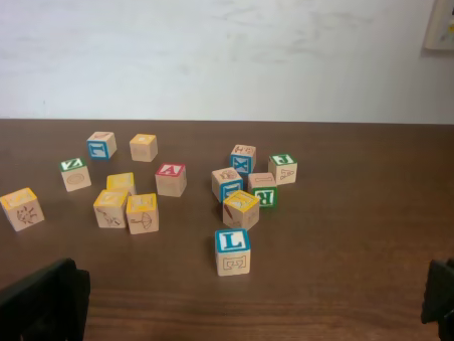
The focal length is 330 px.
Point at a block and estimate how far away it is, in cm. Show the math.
Location: (233, 240)
Opposite edges: (231, 229), (235, 273)
Size in pixels = √((235 − 231)² + (273 − 229)²) = 44 px
Real size ≈ 4.1 cm
Distance from the camera = focal length × real size ÷ size in pixels = 330 × 4.1 ÷ 44 = 30.7 cm
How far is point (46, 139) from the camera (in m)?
0.55
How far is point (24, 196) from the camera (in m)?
0.36
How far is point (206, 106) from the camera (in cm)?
62.0
